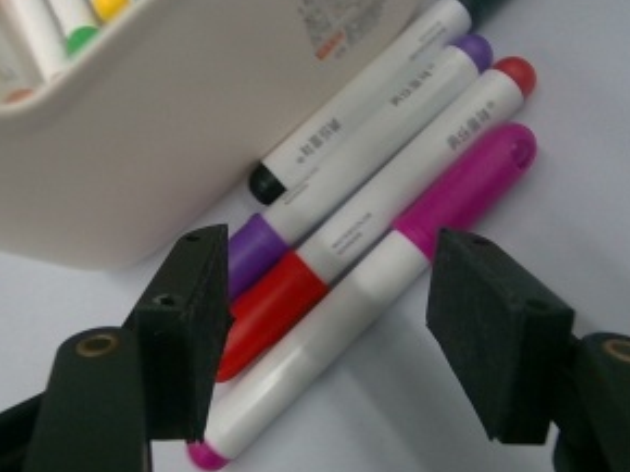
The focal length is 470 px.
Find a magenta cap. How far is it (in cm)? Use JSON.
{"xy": [481, 177], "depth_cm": 13.0}
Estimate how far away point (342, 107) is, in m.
0.149
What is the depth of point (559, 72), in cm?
14.5
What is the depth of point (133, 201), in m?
0.131
